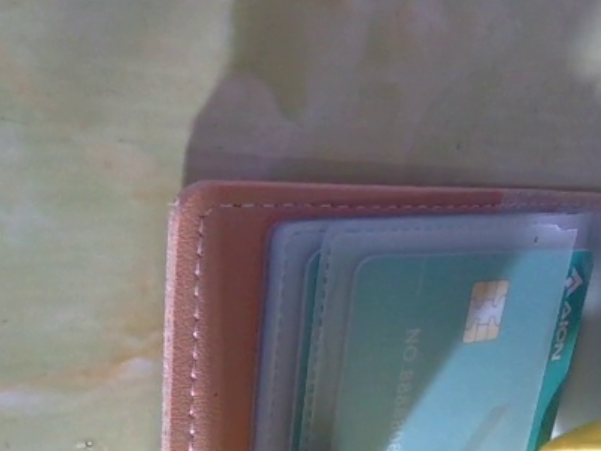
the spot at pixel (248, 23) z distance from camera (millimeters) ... 79
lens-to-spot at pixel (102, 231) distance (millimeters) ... 76
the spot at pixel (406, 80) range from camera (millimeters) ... 93
